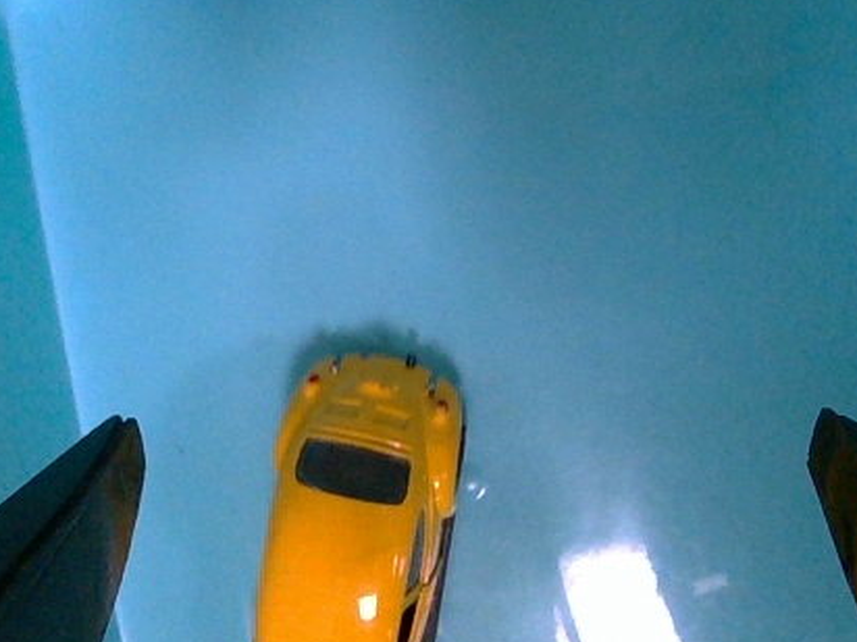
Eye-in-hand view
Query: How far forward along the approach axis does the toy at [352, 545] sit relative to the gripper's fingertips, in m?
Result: 0.051 metres
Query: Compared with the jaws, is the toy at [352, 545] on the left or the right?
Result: left
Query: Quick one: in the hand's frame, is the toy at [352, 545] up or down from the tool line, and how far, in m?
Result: 0.082 metres down
